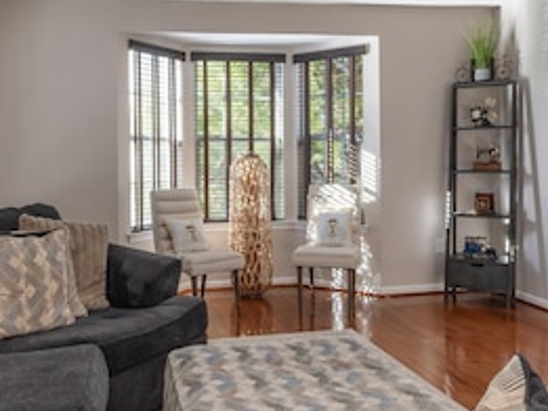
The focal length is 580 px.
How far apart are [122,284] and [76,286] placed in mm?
255

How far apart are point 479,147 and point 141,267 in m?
3.39

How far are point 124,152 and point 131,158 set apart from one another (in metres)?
0.17

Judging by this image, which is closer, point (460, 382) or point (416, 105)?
point (460, 382)

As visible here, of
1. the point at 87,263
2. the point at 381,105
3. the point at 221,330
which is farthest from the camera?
the point at 381,105

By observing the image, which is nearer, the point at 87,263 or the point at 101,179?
the point at 87,263

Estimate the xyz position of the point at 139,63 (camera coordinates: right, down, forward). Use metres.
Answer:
(-1.19, -1.25, 4.95)

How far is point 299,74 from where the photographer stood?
18.6 ft

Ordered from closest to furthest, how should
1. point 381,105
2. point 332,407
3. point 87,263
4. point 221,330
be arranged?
point 332,407 → point 87,263 → point 221,330 → point 381,105

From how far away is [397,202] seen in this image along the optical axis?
5.20 metres

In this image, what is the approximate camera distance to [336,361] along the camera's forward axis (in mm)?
2155

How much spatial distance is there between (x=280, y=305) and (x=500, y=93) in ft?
8.56

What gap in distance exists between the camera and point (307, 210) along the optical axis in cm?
549

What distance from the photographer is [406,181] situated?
17.1 ft

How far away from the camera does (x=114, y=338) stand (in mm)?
2491

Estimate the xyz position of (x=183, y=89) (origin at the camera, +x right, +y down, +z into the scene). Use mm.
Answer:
(-873, -1113, 5418)

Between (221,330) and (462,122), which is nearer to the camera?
(221,330)

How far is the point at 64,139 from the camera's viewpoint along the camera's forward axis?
4501 millimetres

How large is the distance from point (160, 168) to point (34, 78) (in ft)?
4.52

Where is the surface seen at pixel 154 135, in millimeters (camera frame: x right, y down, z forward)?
(-1099, -645, 5164)

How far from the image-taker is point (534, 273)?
16.2 feet

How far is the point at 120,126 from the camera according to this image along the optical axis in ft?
15.3

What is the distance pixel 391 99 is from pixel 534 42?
45.9 inches
